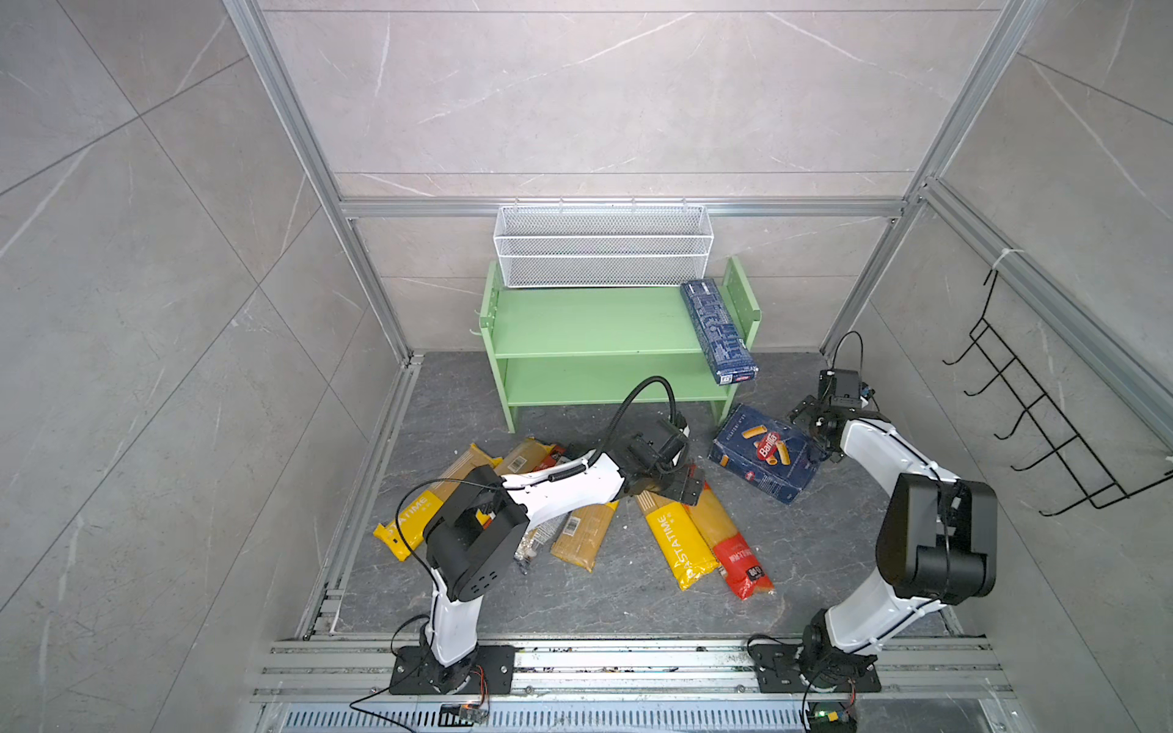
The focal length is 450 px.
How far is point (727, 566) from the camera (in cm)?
83.5
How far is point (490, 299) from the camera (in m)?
0.820
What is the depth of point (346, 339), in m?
1.006
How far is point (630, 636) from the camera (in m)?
0.802
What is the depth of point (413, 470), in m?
0.999
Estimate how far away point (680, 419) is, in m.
0.806
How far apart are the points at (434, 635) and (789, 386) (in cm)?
97.2
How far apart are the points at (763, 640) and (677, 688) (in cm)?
17.4
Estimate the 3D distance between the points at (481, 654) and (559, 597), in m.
0.159
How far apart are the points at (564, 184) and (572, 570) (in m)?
0.771
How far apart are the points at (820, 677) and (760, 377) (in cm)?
68.6
